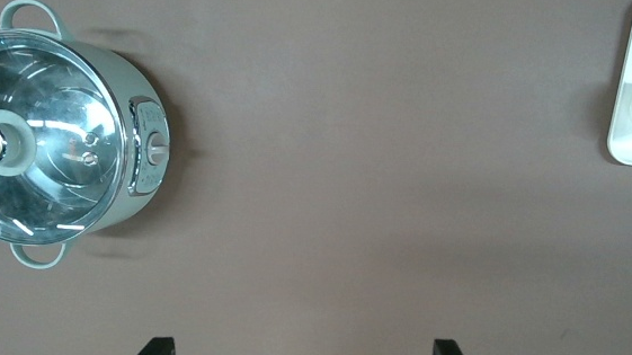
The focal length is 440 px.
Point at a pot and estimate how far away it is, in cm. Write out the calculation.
Location: (69, 136)
Opposite edges: (68, 33), (68, 248)
Apparent size = 248 - 33 = 215 px
Real size ≈ 25.3 cm
Distance from the camera = focal length · real size / apparent size = 440 · 25.3 / 215 = 51.8 cm
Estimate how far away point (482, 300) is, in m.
0.630
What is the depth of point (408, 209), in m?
0.615
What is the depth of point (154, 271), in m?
0.649
